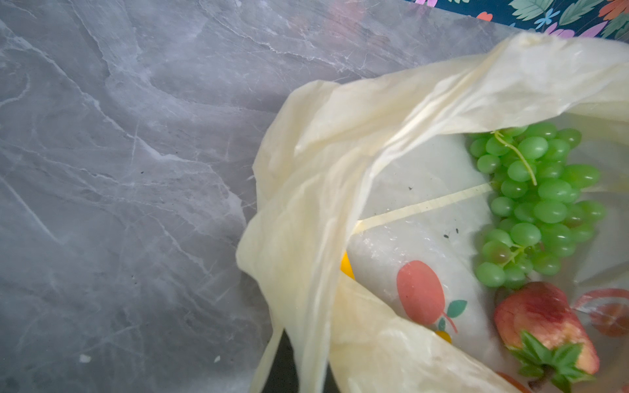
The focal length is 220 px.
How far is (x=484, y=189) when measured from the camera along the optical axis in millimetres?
221

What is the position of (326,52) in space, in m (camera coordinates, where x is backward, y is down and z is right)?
(-0.251, -0.157, 0.027)

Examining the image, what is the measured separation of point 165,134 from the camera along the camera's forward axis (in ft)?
0.571

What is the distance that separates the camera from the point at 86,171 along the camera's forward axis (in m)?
0.152

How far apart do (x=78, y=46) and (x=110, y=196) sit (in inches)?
5.37

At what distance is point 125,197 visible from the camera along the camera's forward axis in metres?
0.152

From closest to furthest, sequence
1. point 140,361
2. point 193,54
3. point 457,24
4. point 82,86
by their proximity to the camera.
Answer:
point 140,361 → point 82,86 → point 193,54 → point 457,24

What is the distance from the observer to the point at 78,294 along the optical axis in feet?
0.422

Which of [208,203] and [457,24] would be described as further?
[457,24]

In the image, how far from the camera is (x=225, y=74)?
8.17 inches

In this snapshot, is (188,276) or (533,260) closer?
(188,276)

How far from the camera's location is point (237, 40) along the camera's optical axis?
0.744 ft

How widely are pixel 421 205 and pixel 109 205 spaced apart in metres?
0.242

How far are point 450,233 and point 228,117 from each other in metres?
0.217

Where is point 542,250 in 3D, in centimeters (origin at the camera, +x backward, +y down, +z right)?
(-18.4, 4.0, 20.2)

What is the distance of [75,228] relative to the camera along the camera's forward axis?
140 mm

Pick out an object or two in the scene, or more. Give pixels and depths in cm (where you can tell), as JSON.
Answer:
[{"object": "red strawberry", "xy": [544, 323], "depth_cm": 15.1}, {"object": "cream-yellow plastic bag", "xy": [374, 119]}]

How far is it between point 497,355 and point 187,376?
0.722 feet
